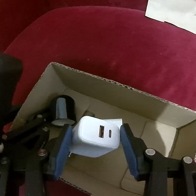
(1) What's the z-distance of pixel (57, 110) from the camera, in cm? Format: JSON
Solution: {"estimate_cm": 17.2}
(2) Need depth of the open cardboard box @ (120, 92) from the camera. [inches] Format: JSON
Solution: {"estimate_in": 6.1}
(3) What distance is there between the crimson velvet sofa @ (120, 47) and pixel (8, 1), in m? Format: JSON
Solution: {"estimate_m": 0.396}
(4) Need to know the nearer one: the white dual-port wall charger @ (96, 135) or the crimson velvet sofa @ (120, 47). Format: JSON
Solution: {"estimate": "white dual-port wall charger"}
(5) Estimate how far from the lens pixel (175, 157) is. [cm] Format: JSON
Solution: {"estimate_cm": 14.2}
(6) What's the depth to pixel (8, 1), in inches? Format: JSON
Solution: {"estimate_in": 10.3}
